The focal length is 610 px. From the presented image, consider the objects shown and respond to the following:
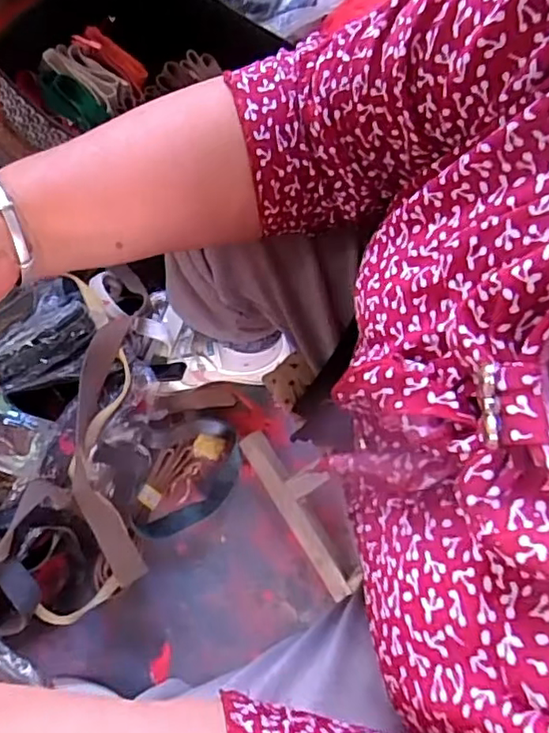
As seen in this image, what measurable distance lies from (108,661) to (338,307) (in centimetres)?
50.6

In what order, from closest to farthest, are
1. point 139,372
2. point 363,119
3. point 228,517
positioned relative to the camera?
point 363,119, point 139,372, point 228,517

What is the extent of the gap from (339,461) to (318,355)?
175 millimetres

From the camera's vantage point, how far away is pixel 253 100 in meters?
0.326

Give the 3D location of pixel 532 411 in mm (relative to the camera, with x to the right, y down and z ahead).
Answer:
(83, 12, 228)

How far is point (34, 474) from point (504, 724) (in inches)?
20.55

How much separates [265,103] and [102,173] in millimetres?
102

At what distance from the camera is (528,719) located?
9.19 inches

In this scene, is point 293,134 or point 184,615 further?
point 184,615

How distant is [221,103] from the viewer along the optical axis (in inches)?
12.82

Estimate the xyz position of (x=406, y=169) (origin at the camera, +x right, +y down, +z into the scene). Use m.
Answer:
(0.067, -0.104, 0.320)

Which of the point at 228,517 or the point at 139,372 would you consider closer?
the point at 139,372

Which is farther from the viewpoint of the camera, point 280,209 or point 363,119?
point 280,209

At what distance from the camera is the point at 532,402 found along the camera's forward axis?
0.228m

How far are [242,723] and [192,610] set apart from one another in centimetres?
52.2

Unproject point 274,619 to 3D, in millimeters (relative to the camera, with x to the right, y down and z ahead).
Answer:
(-10, 283, 773)

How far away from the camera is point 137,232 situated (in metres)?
0.324

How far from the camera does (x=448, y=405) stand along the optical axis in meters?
0.263

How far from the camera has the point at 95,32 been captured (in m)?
0.872

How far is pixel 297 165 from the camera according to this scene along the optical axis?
0.342 meters

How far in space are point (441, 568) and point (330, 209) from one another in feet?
0.659

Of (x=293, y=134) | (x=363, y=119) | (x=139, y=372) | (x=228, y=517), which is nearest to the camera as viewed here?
(x=363, y=119)

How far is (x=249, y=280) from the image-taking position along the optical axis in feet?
1.545
